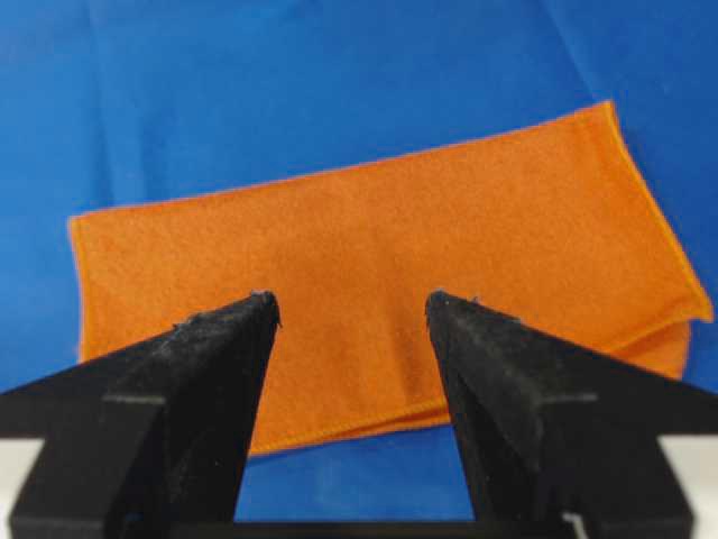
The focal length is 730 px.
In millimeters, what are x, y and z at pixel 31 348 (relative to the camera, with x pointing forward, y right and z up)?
(355, -157, -33)

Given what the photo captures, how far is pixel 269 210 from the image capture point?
376mm

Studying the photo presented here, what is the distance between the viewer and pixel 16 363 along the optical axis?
351mm

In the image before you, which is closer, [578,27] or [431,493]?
[431,493]

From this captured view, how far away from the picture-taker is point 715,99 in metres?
0.389

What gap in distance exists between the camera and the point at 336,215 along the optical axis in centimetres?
37.1

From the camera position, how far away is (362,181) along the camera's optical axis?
14.96 inches

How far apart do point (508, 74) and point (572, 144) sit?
6.2 cm

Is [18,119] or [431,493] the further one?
[18,119]

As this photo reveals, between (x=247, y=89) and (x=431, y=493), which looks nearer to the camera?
(x=431, y=493)

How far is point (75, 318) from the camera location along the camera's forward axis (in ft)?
1.182

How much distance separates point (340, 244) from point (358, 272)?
0.019 m

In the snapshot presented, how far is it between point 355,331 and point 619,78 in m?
0.209

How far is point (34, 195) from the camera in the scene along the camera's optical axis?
403 mm

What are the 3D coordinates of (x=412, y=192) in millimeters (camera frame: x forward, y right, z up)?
(374, 30, 45)

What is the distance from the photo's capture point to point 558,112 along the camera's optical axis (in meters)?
0.394

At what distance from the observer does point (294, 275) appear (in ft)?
1.168

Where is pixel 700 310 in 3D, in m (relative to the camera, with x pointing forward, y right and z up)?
(0.324, 0.154, -0.014)

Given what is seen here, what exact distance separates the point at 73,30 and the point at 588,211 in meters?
0.338

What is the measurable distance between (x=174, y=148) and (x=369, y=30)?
0.449 feet

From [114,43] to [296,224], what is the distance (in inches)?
7.47
